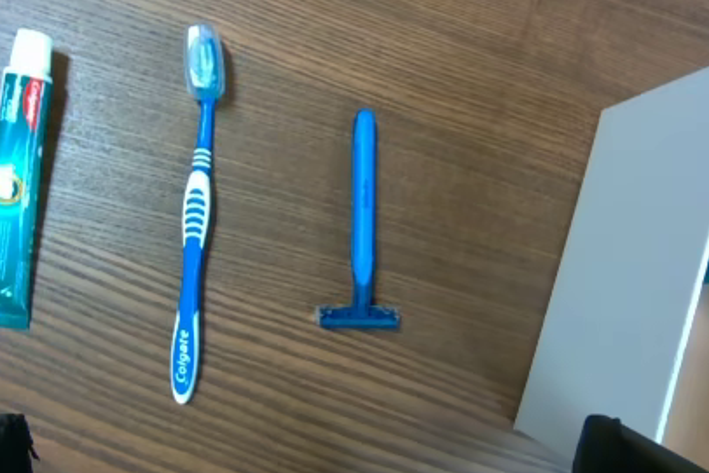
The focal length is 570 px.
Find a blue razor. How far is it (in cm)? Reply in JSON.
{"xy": [360, 226], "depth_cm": 29.0}
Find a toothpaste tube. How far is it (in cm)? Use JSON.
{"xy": [9, 180], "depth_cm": 26.9}
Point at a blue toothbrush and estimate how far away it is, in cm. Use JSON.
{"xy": [198, 213], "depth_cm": 28.2}
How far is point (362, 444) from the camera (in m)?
0.299
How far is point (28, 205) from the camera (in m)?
0.274
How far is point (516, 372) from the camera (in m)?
0.308
